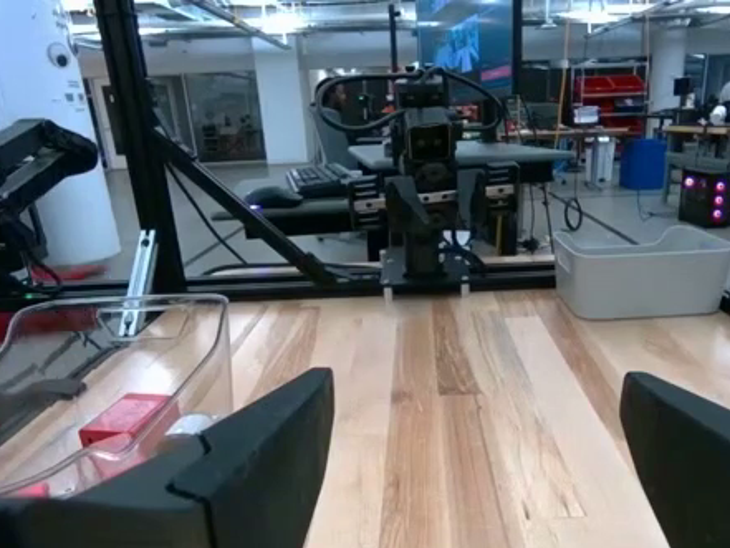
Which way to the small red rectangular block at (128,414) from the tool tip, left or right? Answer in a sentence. To center on the small red rectangular block at (128,414), the arm must translate left.
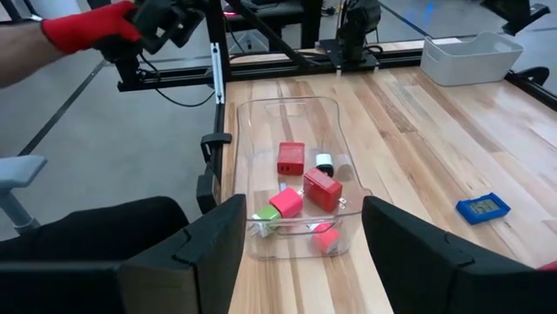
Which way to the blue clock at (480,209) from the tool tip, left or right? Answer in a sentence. To center on the blue clock at (480,209), the arm must translate right.
